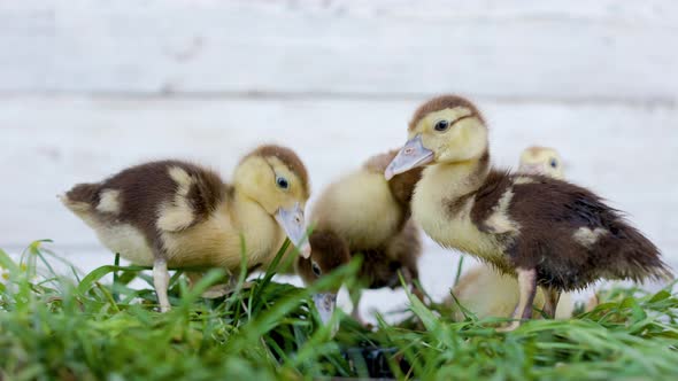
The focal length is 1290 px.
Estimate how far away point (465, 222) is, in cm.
64.6
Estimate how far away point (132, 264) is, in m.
0.698
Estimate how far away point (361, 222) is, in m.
0.758
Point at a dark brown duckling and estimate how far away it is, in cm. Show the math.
Location: (199, 212)
Endpoints: (68, 208), (305, 203)
Size in pixels = sqrt((305 - 68)^2 + (208 - 203)^2) = 237 px
Actual size: about 12.5 cm
Distance from the camera = focal length * actual size / size in pixels = 1290 * 12.5 / 237 = 68.0 cm
